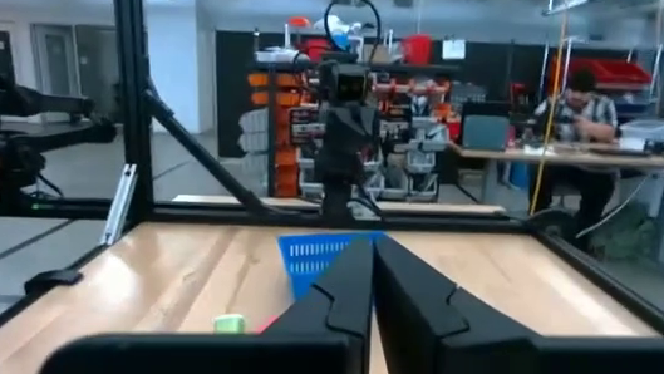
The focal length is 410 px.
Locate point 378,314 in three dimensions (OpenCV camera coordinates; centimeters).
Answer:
(1.1, 2.9, 9.4)

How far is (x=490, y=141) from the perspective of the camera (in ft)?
7.22

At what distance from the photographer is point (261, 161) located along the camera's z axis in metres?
2.77

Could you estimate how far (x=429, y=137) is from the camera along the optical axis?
7.261 ft

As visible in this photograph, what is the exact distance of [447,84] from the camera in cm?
223.7

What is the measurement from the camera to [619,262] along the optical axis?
2.51 meters

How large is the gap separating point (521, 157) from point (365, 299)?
2.28m

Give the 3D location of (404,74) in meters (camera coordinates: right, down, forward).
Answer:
(0.398, -0.616, 2.226)

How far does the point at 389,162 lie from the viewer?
2.32 meters

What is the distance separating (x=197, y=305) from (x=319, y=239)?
0.579 feet

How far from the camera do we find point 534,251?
2.212ft

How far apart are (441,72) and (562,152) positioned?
819 millimetres

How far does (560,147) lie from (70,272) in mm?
2467

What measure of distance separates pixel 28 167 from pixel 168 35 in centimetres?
435.5

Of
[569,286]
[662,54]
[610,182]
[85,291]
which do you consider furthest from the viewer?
[662,54]

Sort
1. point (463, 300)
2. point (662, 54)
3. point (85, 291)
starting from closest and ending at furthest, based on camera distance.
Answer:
point (463, 300) < point (85, 291) < point (662, 54)

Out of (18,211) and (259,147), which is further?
(259,147)

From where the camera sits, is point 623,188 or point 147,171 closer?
point 147,171

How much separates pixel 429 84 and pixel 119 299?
2.03 m

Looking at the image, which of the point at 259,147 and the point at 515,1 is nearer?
the point at 259,147

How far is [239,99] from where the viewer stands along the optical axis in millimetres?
3629

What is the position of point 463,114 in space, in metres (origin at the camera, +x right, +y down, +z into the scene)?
(0.710, -0.390, 2.191)

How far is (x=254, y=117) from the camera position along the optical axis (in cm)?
271.0
